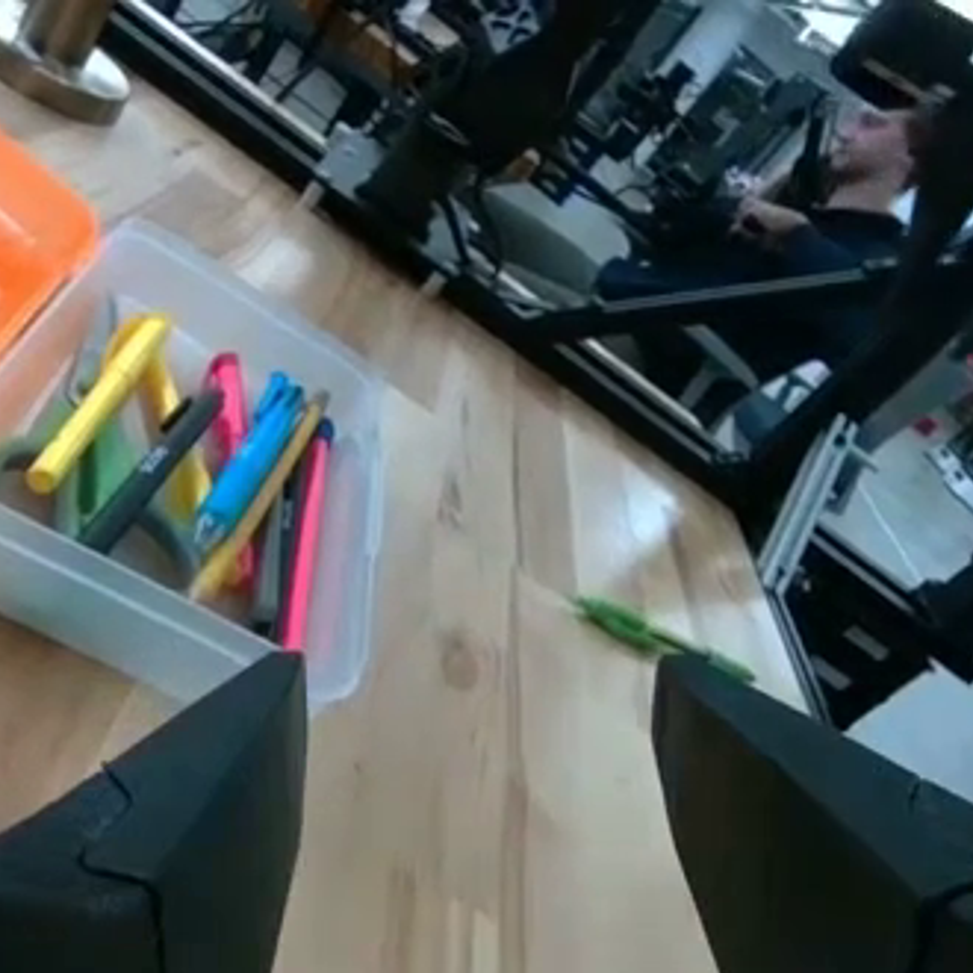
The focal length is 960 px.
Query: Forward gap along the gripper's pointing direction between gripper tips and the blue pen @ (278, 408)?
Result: 28.1 cm.
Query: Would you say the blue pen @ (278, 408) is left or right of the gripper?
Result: For the blue pen @ (278, 408), it's left.
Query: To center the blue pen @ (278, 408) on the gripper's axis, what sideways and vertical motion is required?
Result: Shift 6.3 cm to the left and 2.6 cm down.
